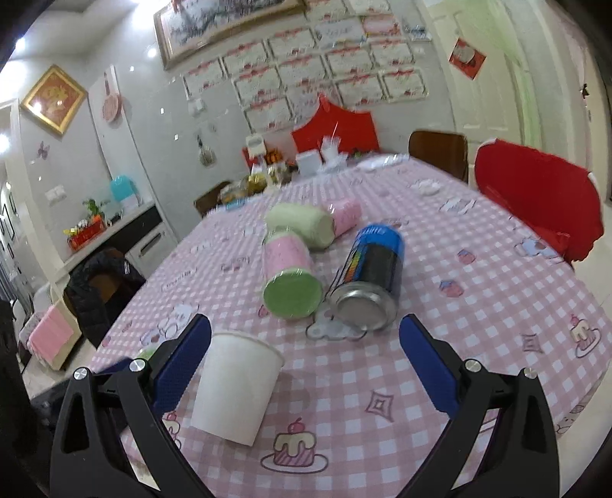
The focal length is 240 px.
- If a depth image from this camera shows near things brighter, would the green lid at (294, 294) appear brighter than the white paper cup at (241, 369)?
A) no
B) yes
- A) no
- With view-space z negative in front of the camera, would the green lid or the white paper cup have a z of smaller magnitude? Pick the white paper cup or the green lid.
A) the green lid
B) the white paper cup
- B) the white paper cup
